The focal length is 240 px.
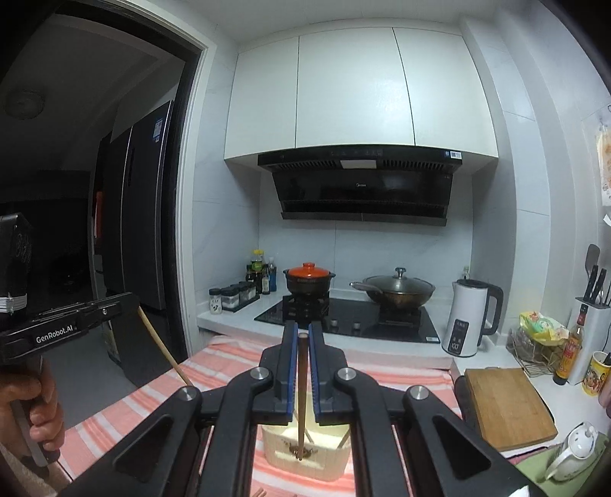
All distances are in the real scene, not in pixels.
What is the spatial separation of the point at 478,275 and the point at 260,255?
120.5 centimetres

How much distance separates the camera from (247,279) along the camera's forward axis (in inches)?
50.87

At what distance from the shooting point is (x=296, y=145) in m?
0.913

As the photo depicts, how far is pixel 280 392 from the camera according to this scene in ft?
0.236

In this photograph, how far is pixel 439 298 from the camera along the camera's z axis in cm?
113.0

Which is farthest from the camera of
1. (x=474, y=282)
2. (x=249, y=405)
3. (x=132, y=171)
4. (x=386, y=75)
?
(x=132, y=171)

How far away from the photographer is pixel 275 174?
44.60 inches

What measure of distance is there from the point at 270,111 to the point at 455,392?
1.304 m

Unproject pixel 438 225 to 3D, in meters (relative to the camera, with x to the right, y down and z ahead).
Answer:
(0.710, -0.202, 1.059)

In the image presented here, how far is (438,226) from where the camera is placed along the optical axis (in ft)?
3.579

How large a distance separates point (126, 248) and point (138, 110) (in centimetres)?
90.0

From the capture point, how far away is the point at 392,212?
3.533 ft

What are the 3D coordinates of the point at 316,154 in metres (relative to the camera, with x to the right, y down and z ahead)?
(0.063, -0.457, 0.902)

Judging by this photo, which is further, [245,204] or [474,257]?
[245,204]

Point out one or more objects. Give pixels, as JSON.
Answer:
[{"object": "dark brown chopstick", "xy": [302, 386]}]

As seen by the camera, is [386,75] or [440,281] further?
[440,281]

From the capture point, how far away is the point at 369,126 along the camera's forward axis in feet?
2.622

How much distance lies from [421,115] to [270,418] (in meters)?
1.044
